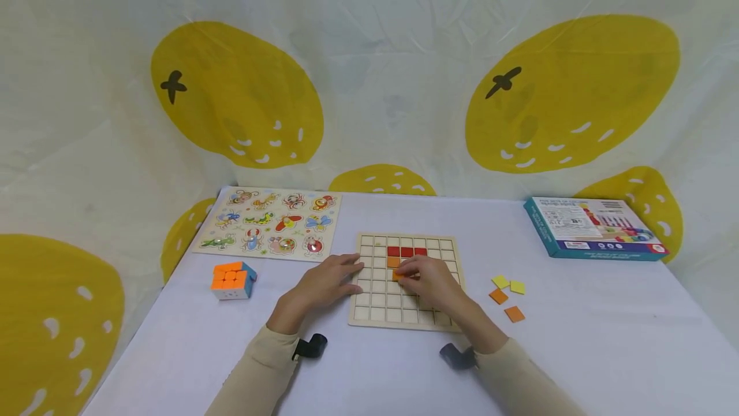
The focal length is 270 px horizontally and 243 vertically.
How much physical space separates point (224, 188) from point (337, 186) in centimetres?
30.8

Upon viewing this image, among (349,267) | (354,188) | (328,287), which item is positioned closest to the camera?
(328,287)

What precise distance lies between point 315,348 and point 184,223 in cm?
41.7

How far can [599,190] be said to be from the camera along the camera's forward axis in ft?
2.104

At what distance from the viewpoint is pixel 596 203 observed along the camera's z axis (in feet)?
2.106

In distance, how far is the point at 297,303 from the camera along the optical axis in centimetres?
41.3

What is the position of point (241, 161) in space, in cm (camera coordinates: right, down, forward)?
(-29.7, -12.4, 66.1)

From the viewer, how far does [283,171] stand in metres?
0.682

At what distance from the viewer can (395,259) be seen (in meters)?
0.571

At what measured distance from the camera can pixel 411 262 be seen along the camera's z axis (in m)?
0.486

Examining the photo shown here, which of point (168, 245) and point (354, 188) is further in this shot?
point (354, 188)

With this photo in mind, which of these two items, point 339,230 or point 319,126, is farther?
point 339,230

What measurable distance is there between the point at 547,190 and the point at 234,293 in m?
0.739

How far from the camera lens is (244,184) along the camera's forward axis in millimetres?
735

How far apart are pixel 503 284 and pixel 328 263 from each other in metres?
0.344

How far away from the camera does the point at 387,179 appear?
2.194 feet

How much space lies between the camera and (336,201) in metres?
0.691

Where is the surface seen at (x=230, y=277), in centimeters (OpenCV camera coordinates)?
(-24.0, 14.1, 48.8)

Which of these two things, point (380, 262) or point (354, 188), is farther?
point (354, 188)

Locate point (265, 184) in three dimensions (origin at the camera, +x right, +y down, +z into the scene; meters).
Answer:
(-0.262, -0.067, 0.721)

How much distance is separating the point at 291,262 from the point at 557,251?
1.838 ft

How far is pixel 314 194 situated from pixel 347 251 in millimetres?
208

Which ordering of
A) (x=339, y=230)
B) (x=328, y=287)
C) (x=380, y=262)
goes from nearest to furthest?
(x=328, y=287), (x=380, y=262), (x=339, y=230)
